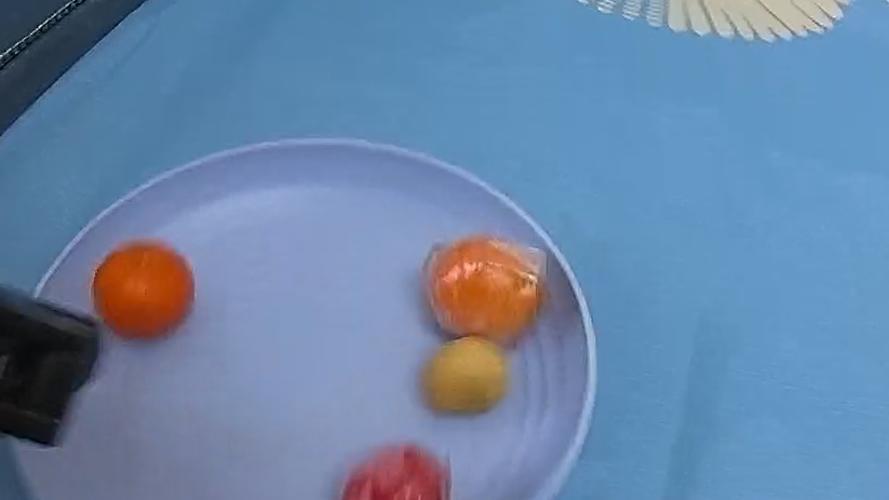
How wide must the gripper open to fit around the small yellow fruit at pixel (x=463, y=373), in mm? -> Around 29 mm
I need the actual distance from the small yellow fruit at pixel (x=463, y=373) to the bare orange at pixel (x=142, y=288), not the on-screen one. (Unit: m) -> Around 0.117 m
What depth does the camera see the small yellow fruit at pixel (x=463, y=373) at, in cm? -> Around 26.0 cm
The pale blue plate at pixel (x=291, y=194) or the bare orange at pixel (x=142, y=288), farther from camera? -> The pale blue plate
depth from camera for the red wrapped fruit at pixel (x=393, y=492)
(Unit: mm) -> Around 234 mm
